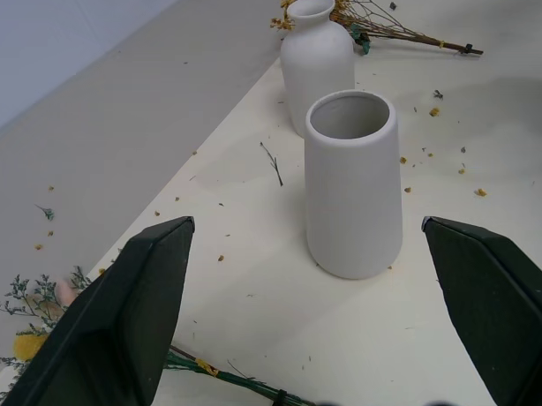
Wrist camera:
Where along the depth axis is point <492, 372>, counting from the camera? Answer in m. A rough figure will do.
About 0.07 m.
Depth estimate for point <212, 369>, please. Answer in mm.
The depth is 262 mm.
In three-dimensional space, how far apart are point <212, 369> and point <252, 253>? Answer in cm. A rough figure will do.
Approximately 10 cm.
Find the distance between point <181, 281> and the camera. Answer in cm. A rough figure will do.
Somewhere near 9 cm.
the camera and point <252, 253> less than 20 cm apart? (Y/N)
N
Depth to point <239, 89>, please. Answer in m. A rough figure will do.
Depth: 0.52 m.
